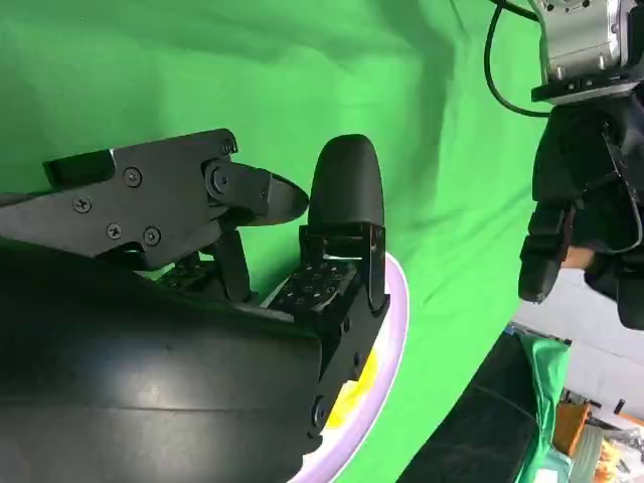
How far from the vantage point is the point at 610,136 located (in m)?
0.209

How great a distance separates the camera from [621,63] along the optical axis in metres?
0.198

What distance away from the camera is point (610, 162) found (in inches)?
8.10
